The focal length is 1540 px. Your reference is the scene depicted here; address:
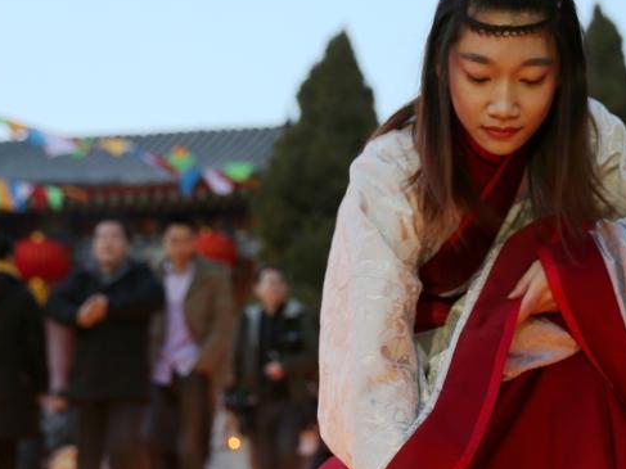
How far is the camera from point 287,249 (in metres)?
19.7

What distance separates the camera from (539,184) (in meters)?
3.27

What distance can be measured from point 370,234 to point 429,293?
0.24m

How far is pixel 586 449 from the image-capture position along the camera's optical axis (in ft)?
9.99

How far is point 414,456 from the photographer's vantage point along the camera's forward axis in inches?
113

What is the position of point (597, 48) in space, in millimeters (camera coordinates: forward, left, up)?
(20286, -3745, 2457)

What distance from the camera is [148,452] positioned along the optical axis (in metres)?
8.32

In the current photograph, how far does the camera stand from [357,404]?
9.90 ft

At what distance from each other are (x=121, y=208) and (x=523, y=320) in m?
19.5

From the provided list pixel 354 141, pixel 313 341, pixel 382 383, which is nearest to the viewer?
pixel 382 383

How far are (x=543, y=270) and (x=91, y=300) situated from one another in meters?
4.80

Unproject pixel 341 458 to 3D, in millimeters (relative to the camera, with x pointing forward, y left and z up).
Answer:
(3253, -60, -475)

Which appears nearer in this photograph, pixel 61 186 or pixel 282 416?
pixel 282 416

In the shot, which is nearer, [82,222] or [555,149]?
[555,149]

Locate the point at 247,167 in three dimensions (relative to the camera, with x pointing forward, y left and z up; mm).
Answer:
(18288, 777, 792)

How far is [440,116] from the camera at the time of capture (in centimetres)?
325

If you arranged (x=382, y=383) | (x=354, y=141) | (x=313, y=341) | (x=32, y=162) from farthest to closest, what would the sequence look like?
(x=32, y=162) → (x=354, y=141) → (x=313, y=341) → (x=382, y=383)

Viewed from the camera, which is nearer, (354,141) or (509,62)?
(509,62)

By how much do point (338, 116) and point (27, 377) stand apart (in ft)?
43.1

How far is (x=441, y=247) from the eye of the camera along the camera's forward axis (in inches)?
130

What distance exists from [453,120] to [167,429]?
18.1ft

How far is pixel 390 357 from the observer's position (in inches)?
121

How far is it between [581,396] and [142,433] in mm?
4784
